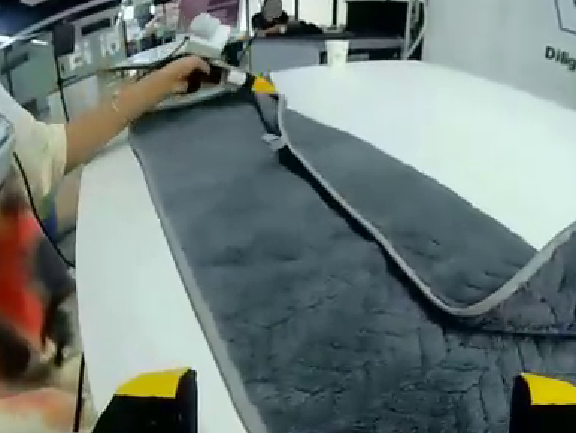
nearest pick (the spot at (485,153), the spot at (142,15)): The spot at (485,153)
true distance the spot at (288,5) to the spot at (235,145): 552.3 cm
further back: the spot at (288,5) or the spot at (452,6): The spot at (288,5)
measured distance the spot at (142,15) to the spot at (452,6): 483.3 cm
